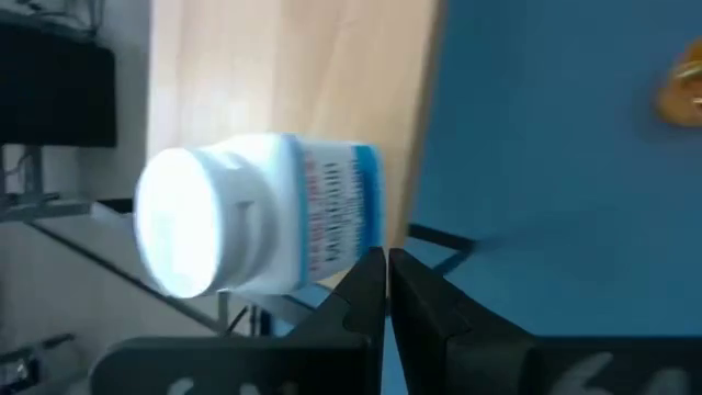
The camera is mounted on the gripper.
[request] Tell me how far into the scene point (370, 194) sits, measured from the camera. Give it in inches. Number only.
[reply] 5.5
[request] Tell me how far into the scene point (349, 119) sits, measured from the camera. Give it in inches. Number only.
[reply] 6.3
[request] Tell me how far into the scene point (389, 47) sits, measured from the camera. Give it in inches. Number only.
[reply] 5.8
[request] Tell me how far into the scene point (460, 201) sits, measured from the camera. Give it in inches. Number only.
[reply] 11.2
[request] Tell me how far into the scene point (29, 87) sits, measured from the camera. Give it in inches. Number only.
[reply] 71.5
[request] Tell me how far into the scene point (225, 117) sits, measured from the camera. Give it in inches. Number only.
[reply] 8.0
